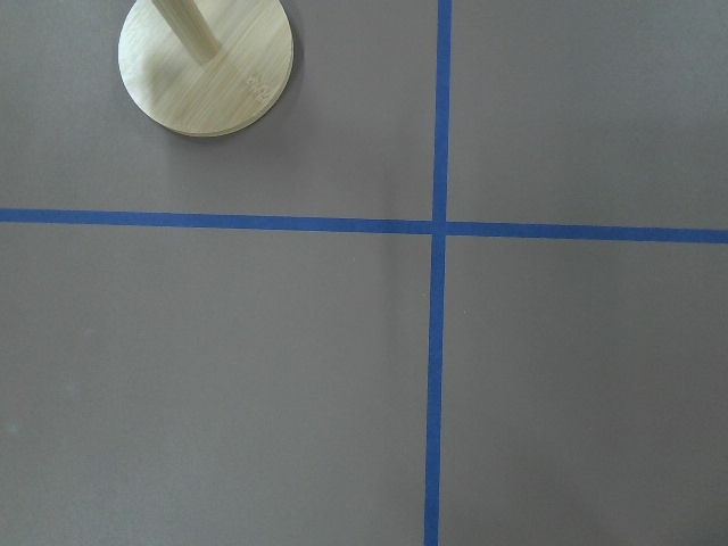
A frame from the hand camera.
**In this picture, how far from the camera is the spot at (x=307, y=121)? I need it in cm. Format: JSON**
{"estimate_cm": 39.0}

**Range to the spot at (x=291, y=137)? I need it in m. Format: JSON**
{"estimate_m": 0.390}

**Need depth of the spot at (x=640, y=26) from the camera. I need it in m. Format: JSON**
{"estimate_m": 0.387}

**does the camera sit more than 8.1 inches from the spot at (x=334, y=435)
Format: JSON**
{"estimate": true}

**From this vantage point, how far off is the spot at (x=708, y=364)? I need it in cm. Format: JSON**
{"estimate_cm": 37.1}

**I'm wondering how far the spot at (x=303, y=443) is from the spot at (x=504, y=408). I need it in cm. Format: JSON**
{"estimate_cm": 14.4}

